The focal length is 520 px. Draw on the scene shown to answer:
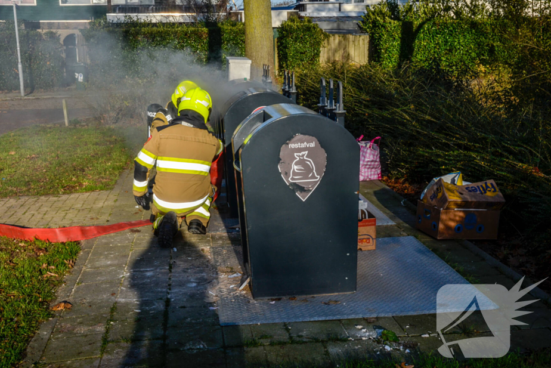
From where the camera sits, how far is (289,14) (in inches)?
902

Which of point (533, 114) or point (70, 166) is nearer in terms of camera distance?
point (533, 114)

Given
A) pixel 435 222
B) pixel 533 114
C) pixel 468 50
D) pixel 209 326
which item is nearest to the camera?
pixel 209 326

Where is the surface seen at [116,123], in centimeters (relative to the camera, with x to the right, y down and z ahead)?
(-400, -153, 1296)

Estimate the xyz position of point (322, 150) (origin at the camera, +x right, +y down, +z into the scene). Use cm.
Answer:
(32, -23, 356)

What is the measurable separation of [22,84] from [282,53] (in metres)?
10.2

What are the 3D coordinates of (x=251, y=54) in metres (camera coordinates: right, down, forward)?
(-0.46, -2.47, 9.83)

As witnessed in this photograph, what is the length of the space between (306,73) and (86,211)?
6.39 metres

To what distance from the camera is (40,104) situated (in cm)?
1766

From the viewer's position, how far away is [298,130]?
3.50 metres

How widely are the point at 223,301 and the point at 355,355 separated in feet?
3.64

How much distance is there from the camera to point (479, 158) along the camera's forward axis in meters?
5.34

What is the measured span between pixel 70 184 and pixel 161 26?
36.5 feet

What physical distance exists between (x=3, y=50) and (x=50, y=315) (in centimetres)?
2104

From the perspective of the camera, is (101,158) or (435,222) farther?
(101,158)

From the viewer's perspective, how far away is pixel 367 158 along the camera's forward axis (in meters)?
7.14

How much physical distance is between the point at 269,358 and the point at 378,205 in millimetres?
3383

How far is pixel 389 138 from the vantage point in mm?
7260

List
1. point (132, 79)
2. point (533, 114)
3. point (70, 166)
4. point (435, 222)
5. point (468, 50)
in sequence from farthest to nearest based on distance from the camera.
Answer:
point (468, 50) → point (132, 79) → point (70, 166) → point (533, 114) → point (435, 222)

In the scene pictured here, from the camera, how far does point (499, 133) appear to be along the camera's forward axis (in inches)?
225

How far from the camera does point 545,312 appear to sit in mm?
3589

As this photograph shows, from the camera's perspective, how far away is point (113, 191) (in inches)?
275

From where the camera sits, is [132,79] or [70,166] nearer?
[70,166]
